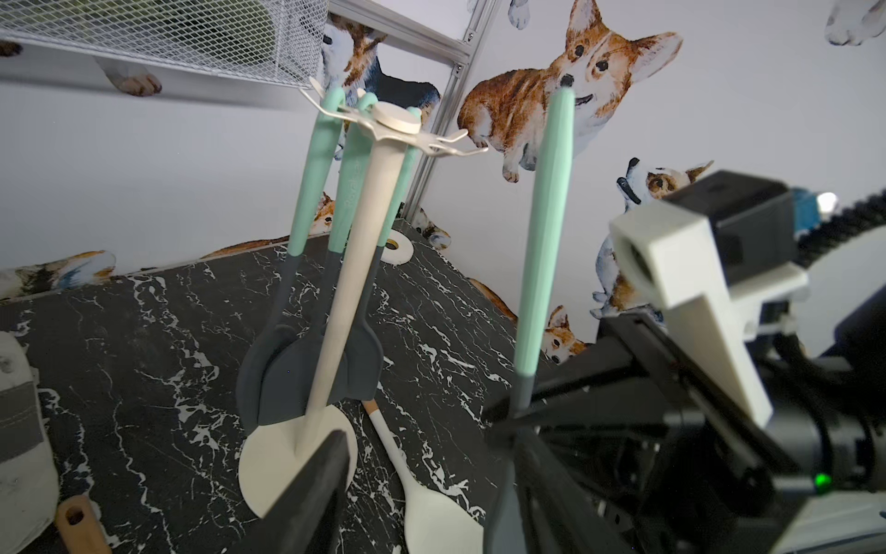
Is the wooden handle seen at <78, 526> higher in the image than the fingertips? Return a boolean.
False.
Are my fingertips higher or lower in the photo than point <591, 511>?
Higher.
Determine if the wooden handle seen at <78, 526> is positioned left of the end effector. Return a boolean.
True
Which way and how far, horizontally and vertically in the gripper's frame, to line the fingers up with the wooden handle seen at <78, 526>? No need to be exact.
Left 32 cm and down 23 cm.
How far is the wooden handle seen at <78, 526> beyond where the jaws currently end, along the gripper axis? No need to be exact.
9 cm.
